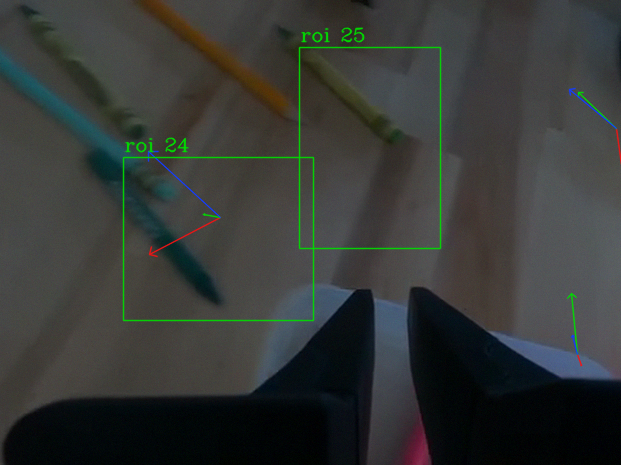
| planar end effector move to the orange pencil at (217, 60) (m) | left: 0.076 and up: 0.064 |
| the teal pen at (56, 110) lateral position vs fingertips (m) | left: 0.140 |
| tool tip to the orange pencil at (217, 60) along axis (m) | 0.137 |
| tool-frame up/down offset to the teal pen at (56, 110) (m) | up: 0.042 |
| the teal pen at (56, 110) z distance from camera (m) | 0.186 |
